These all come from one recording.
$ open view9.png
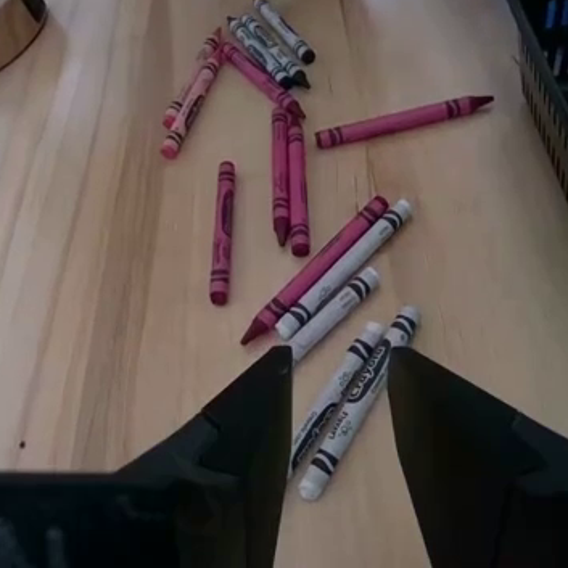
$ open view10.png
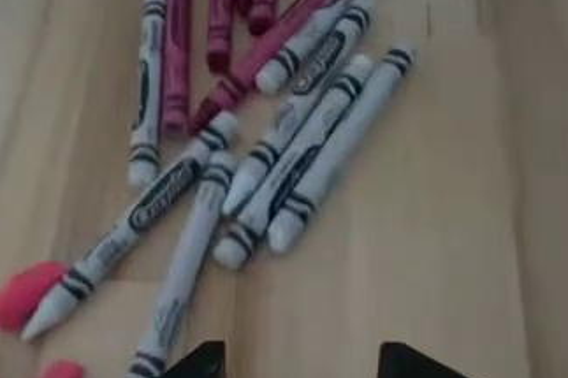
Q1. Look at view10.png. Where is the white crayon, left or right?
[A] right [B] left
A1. B

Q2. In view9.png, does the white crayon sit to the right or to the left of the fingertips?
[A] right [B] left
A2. A

